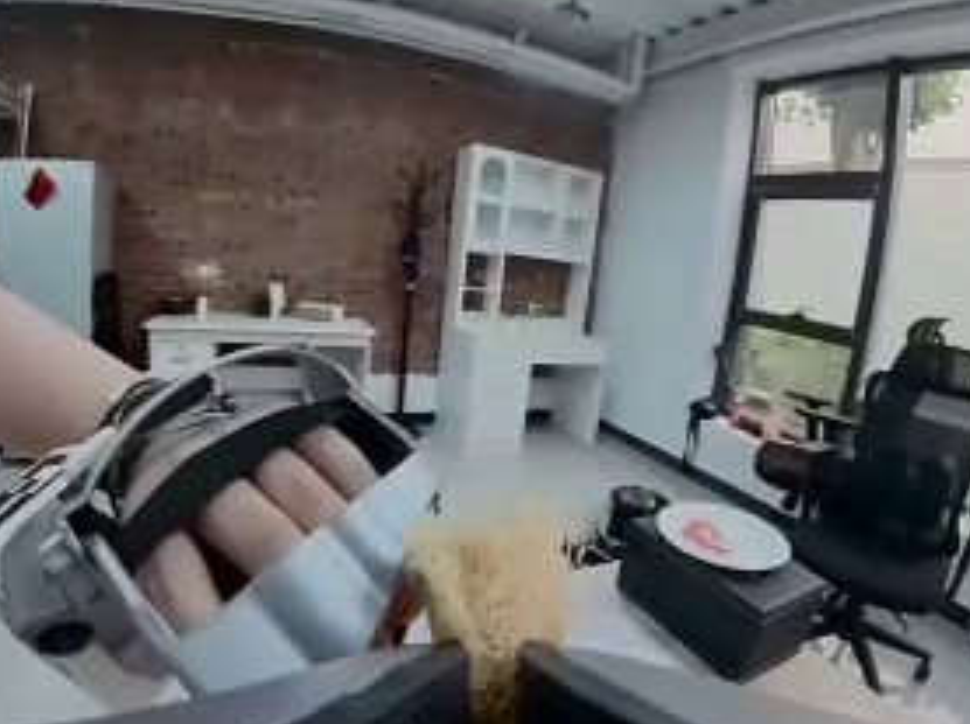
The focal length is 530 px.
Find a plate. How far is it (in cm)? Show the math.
Position in the image: (719, 536)
Opposite edges: (661, 515), (791, 558)
Size in pixels = √((791 - 661)² + (558 - 515)²) = 137 px
Actual size ≈ 15.4 cm
Depth = focal length × actual size / size in pixels = 530 × 15.4 / 137 = 59.6 cm
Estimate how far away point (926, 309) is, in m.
2.158
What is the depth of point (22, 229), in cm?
198.9
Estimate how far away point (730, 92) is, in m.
2.824
